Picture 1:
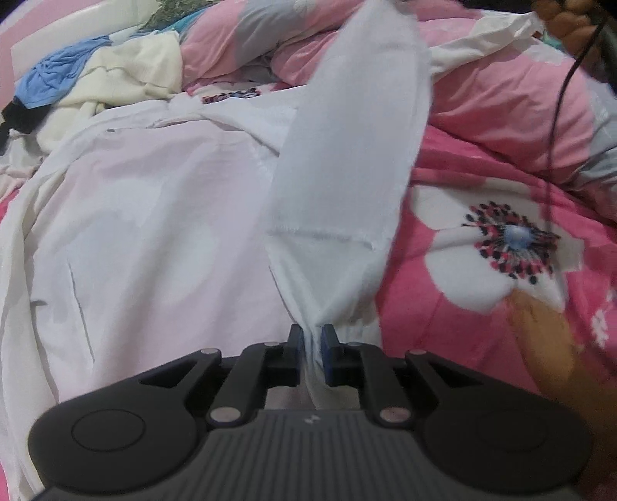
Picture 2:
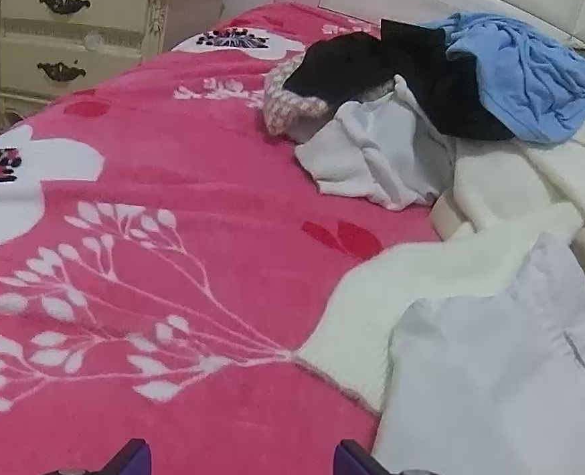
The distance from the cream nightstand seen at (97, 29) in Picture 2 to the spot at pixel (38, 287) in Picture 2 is 1.048 meters.
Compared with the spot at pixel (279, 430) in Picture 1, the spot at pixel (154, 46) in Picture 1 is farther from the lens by 0.385 meters.
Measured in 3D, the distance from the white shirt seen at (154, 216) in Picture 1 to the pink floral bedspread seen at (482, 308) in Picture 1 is 0.283 meters.
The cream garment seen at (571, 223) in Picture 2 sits 0.435 meters from the camera.
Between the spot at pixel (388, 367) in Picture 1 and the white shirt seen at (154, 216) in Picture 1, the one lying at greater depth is the white shirt seen at (154, 216) in Picture 1.
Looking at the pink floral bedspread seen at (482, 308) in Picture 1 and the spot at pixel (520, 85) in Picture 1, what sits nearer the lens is the pink floral bedspread seen at (482, 308) in Picture 1.
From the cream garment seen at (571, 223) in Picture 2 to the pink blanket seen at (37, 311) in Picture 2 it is 0.461 meters.
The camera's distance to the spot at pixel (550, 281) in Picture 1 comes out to 0.208 meters.
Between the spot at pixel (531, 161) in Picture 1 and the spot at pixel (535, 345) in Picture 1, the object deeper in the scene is the spot at pixel (531, 161) in Picture 1.
